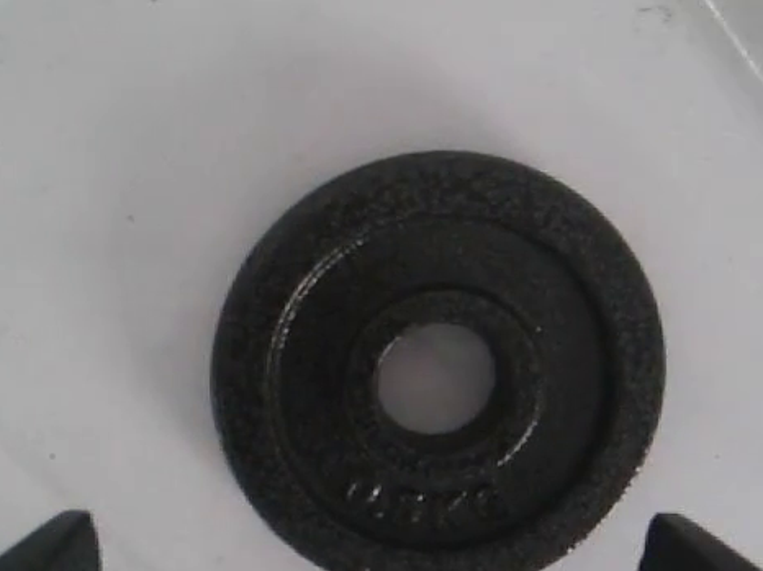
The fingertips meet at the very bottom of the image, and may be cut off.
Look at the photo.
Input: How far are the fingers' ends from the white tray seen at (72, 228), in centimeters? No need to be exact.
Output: 9 centimeters
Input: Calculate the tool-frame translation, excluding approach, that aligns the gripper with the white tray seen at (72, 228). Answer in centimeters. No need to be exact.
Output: left: 6 centimeters, then up: 4 centimeters
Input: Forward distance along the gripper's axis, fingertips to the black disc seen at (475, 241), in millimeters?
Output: 49 millimeters
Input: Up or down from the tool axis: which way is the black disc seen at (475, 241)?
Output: up
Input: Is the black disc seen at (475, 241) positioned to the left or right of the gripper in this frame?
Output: right
